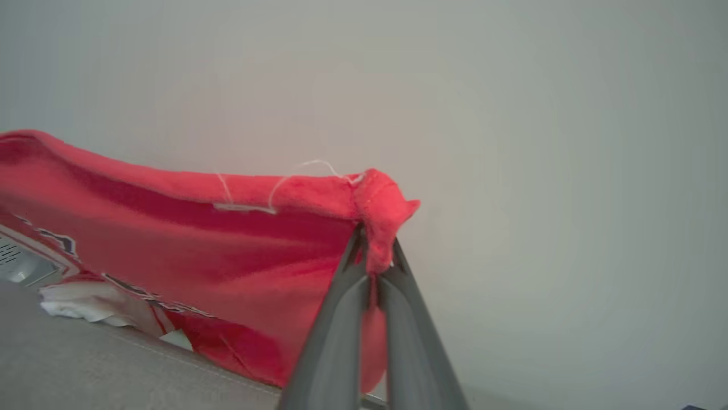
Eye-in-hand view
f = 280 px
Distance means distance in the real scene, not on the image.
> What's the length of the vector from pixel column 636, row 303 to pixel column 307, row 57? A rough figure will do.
40 centimetres
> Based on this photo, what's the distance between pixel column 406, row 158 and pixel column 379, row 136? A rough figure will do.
3 centimetres
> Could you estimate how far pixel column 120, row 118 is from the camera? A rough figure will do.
30 centimetres
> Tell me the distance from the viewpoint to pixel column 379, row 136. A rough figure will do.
24 centimetres
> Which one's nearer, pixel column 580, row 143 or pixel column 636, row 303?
Pixel column 580, row 143
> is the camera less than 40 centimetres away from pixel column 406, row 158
Yes
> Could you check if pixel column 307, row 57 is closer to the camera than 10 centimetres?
No
